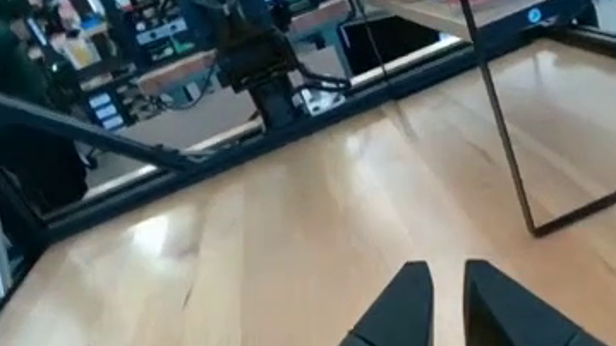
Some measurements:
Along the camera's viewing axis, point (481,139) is 52 cm out.
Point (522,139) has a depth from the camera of 49 cm.
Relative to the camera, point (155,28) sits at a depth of 57 cm.
